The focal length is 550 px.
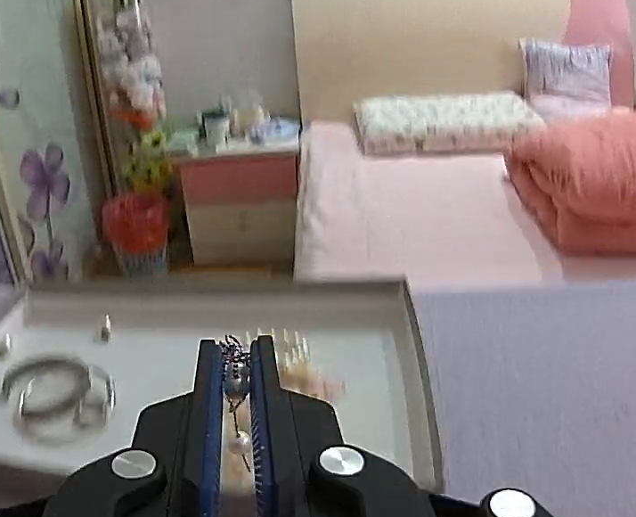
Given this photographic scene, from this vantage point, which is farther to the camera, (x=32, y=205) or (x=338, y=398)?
(x=32, y=205)

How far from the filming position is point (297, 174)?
6.548 ft

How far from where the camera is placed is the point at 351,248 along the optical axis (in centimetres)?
125.5

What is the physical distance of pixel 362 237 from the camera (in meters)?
1.29

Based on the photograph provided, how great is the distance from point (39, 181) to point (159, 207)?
1.611 feet

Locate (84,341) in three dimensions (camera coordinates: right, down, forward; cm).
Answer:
(-18.6, 7.0, 41.2)

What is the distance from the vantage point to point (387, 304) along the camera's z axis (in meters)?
0.42

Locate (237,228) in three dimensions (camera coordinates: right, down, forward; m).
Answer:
(-0.309, -0.114, 2.096)

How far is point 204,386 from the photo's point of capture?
102mm

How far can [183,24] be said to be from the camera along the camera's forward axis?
209.0cm

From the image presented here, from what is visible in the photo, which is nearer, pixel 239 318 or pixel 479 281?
pixel 239 318

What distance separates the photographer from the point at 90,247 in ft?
7.08

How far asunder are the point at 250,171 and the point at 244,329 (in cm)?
162.2

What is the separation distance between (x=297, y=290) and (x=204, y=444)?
1.141 feet

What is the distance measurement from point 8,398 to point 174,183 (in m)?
1.89

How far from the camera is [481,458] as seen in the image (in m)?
0.29
